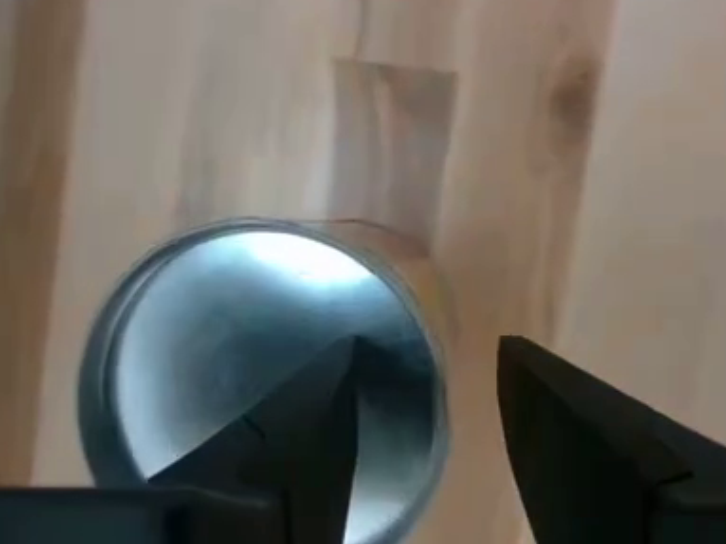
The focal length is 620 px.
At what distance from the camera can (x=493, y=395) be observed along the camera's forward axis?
19.8 cm

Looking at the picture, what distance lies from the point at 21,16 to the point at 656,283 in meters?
0.233

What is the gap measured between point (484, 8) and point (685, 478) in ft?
0.548

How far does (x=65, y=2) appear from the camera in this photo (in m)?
0.212

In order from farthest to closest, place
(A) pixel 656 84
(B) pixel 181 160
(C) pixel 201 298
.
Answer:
(B) pixel 181 160 > (A) pixel 656 84 > (C) pixel 201 298

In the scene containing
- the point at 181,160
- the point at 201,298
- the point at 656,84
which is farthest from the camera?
the point at 181,160

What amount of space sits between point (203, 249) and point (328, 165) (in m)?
0.102

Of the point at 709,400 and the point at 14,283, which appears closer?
the point at 709,400

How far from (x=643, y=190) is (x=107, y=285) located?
18.1cm

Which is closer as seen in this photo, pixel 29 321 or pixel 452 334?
pixel 452 334

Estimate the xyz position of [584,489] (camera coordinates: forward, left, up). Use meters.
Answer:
(0.073, -0.026, -0.026)

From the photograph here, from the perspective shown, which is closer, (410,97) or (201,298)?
(201,298)

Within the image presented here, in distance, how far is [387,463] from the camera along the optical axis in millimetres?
102

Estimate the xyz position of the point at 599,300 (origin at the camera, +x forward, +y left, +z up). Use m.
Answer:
(0.191, -0.074, -0.009)

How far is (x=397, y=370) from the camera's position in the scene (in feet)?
0.336

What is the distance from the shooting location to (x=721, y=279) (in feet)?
0.609

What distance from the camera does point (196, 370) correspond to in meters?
0.108

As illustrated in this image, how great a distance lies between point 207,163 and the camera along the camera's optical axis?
20.8 centimetres

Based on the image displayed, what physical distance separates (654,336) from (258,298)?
0.454 feet

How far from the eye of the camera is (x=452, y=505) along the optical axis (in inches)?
7.97

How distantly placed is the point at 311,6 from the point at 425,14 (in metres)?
0.037

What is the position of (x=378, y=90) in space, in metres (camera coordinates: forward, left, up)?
(0.197, -0.005, 0.059)

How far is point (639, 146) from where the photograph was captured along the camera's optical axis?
0.612 ft
